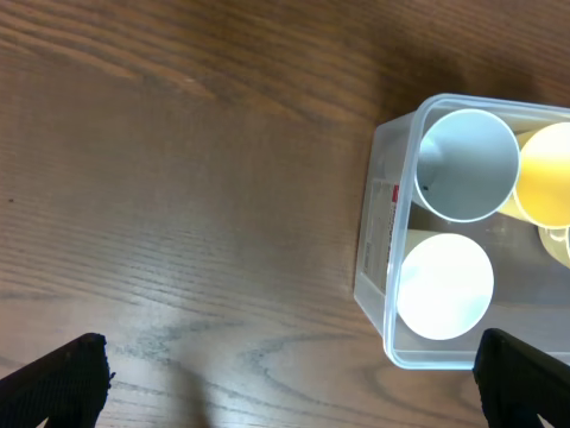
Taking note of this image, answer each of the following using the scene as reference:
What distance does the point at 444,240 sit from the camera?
0.267m

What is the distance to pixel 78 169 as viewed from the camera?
30.1 cm

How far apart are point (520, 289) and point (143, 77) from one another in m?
0.402

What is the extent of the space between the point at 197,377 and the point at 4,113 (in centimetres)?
26.4

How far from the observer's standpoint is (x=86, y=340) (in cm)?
8.8

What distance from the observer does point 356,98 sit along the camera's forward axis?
33.2 cm

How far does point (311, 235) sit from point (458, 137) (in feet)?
0.472

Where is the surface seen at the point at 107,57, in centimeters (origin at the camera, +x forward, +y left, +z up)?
(29.4, 13.6, 12.0)

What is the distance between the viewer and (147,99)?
0.303m

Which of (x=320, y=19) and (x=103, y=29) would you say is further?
(x=320, y=19)

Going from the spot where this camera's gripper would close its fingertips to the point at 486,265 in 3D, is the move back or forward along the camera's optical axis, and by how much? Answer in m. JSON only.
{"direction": "forward", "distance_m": 0.179}

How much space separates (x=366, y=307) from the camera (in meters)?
0.321

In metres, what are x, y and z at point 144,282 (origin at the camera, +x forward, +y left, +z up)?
(0.322, 0.118, -0.057)

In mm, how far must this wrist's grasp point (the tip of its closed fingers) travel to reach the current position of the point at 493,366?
49

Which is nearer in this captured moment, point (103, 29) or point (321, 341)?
point (103, 29)

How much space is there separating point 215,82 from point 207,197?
0.093m

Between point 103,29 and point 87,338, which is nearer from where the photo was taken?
point 87,338

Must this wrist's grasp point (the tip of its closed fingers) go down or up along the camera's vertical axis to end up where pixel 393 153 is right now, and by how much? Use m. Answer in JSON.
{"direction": "up", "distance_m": 0.078}

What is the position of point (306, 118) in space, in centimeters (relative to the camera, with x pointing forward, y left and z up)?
(32.7, -1.8, 8.1)

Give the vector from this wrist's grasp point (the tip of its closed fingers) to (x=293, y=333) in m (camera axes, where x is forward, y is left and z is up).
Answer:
(0.257, -0.009, -0.075)

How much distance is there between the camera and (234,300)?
0.338 m

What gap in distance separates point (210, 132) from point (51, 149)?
0.402 feet

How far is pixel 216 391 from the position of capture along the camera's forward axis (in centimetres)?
34.7

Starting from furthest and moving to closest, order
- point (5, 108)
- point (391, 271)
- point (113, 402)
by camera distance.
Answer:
point (113, 402)
point (5, 108)
point (391, 271)

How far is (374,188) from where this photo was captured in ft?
1.042

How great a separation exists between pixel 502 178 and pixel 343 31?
0.173 metres

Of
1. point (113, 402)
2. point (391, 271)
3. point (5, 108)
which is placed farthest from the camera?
point (113, 402)
